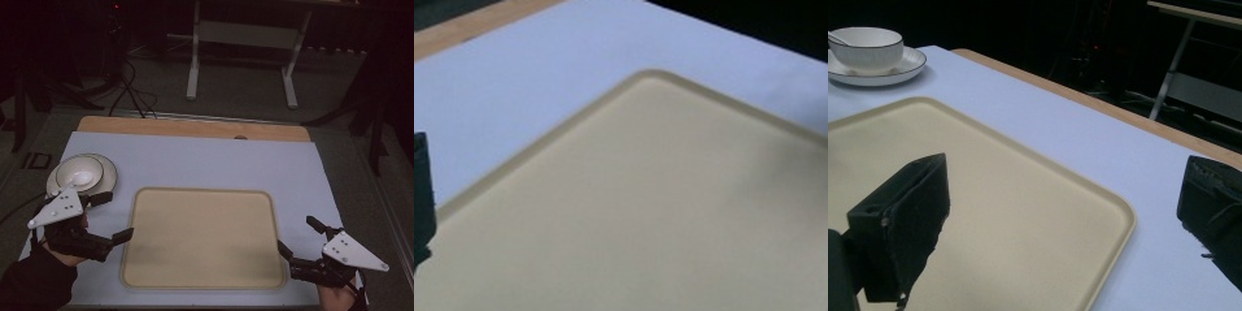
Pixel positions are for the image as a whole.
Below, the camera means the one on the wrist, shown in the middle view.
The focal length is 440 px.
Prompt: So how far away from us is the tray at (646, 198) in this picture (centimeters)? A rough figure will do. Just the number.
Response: 36

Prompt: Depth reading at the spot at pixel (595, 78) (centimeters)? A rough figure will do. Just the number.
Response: 49

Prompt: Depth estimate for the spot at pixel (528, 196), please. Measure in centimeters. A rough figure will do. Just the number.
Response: 34

